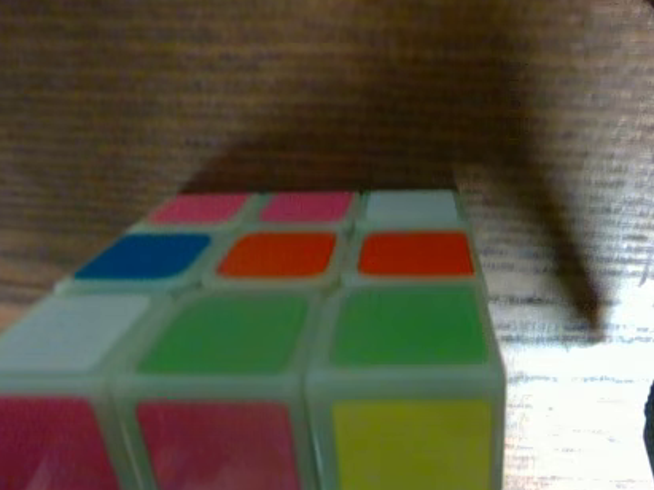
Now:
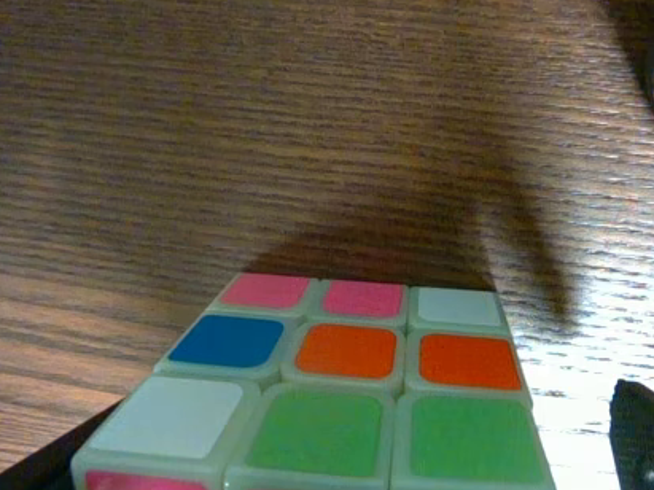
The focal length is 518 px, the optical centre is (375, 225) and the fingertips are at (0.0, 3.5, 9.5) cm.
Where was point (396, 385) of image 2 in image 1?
[328, 282]
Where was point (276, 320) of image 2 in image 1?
[203, 234]
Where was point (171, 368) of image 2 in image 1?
[74, 286]
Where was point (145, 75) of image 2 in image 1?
out of view
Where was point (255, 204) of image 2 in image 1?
[180, 115]
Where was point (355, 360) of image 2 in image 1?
[286, 263]
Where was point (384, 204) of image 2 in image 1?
[322, 102]
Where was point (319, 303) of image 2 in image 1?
[255, 214]
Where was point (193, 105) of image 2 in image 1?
[93, 4]
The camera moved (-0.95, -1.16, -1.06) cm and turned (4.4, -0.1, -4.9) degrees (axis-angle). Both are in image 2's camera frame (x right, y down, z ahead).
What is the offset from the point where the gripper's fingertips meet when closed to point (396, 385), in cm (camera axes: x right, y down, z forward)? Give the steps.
Same point in image 1: (328, 282)
Lens distortion: small
Without the rotation = (328, 282) rotated by (-4.4, 0.1, 4.9) degrees = (322, 318)
Parallax in x = 322 - 396 = -74 px
Pixels from centre = 322 - 375 = -53 px
Depth = (focal length * move right - pixels from centre * move ahead) / parallax = (518 * (-0.95) - (-53) * (-1.06)) / (-74) = (-492.1 - 56.18) / (-74) = -548.28 / (-74) = 7.4 cm
Right of the camera = (x - centre x) * depth / focal length = (396 - 375) * 7.4 / 518 = 0.3 cm
Down from the camera = (y - centre y) * depth / focal length = (385 - 225) * 7.4 / 518 = 2.3 cm
From the fingertips = (right, down, depth) - fingertips = (0.3, 2.3, 7.4) - (0.0, 3.5, 9.5) = (0.3, -1.2, -2.1) cm
Between the fingers? no
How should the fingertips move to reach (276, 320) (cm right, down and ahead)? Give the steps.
Same point in image 1: (203, 234)
Lens distortion: small
Without the rotation = (203, 234) rotated by (-4.4, 0.1, 4.9) degrees = (202, 259)
Parallax in x = 202 - 276 = -74 px
Pixels from centre = 202 - 375 = -173 px
Depth = (focal length * move right - pixels from centre * move ahead) / parallax = (518 * (-0.95) - (-173) * (-1.06)) / (-74) = (-492.1 - 183.38) / (-74) = -675.48 / (-74) = 9.1 cm
Right of the camera = (x - centre x) * depth / focal length = (276 - 375) * 9.1 / 518 = -1.7 cm
Down from the camera = (y - centre y) * depth / focal length = (320 - 225) * 9.1 / 518 = 1.7 cm
From the fingertips = (right, down, depth) - fingertips = (-1.7, 1.7, 9.1) - (0.0, 3.5, 9.5) = (-1.7, -1.8, -0.4) cm
Between the fingers? maybe
